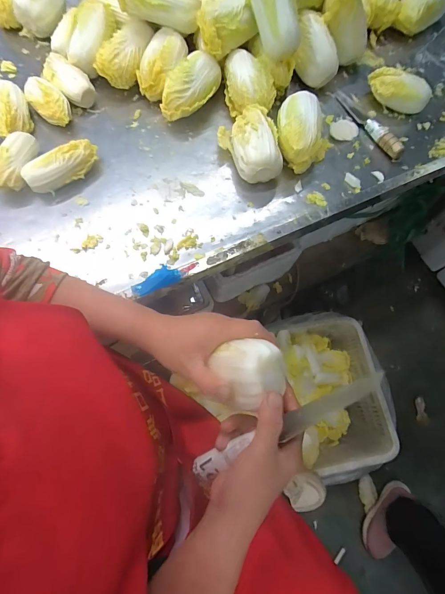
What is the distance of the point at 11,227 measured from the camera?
20.13 inches

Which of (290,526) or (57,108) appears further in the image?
(57,108)

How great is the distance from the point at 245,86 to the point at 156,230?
0.31 meters

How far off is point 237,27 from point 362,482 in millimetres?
1356

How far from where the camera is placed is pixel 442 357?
4.311 ft

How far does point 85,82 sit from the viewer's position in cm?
57.2

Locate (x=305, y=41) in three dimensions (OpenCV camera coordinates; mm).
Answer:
(153, -471, 575)

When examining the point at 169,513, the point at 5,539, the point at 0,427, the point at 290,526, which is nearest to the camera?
the point at 5,539

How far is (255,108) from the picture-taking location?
54.3 centimetres

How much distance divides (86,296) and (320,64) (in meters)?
0.63

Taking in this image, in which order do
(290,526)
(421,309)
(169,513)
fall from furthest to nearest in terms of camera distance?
1. (421,309)
2. (290,526)
3. (169,513)

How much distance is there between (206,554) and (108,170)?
0.56 m

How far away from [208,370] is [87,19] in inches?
27.08

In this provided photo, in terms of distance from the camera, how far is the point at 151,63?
1.835 ft

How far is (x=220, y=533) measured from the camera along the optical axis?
248mm

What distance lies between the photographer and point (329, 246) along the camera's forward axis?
116.3 centimetres

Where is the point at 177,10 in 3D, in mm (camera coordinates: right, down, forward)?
(-81, -515, 561)

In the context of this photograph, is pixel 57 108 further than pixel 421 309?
No

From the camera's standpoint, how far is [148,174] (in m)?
0.56

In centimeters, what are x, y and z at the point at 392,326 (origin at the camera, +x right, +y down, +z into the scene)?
(73.8, 12.6, 135.3)

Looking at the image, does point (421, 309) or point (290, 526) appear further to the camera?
point (421, 309)

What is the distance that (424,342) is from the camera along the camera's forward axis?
133.3 cm

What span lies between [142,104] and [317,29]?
1.162 feet
